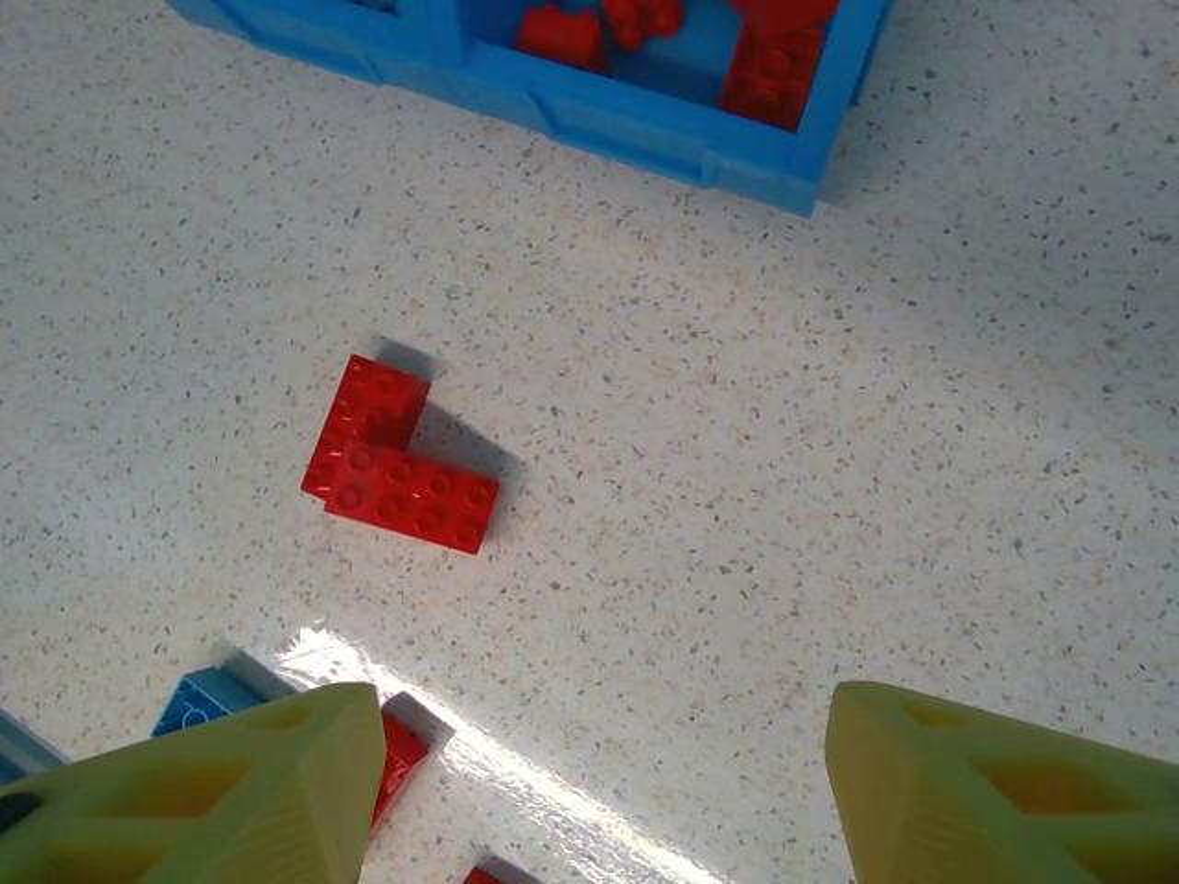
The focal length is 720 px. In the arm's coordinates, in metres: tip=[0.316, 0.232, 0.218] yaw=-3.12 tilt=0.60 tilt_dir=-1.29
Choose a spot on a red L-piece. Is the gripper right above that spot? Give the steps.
Red L-piece: pixel (395, 461)
Spot straight below the gripper: (690, 591)
Error right in the image ≈ -0.113 m
Error up in the image ≈ 0.053 m
Image right, in the arm's axes = (cos(yaw), sin(yaw)) = (cos(-3.12), sin(-3.12)) = (-1.000, -0.022)
Image up, in the arm's axes = (-sin(yaw), cos(yaw)) = (0.022, -1.000)
Move = error right * image right + error up * image up = -0.113 * (-1.000, -0.022) + 0.053 * (0.022, -1.000) = (0.114, -0.051) m
Target = tip + move = (0.316, 0.232) + (0.114, -0.051) = (0.430, 0.181) m
Length of the move = sqrt(0.114^2 + (-0.051)^2) = 0.125 m
Lined up (within 0.02 m)? 0.125 >= 0.02, so no
